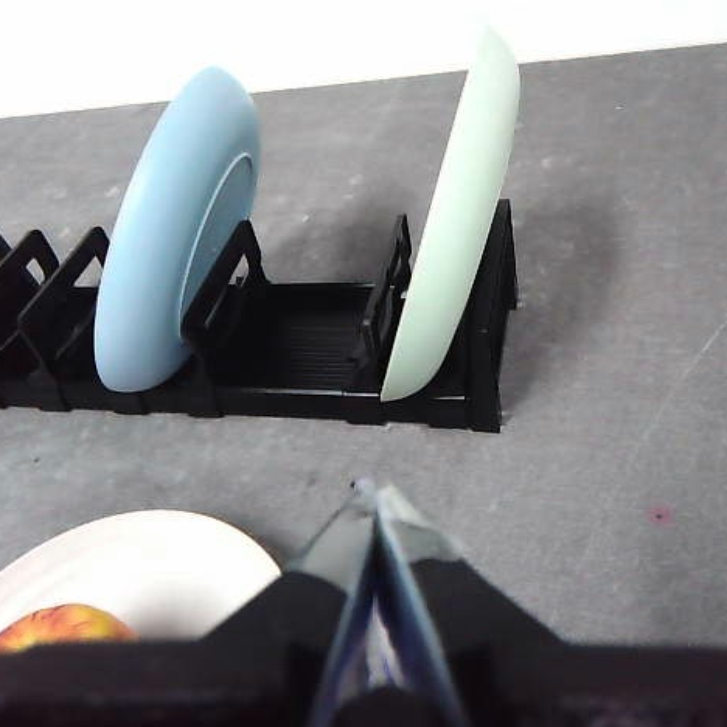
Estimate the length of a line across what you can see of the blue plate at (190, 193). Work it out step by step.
Real size ≈ 18.1 cm
Edge pixels: (107, 385), (239, 84)
Size in the image = √((239 − 107)² + (385 − 84)²) = 329 px
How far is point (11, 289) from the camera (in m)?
0.50
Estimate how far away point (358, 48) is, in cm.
75.7
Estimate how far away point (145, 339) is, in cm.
37.0
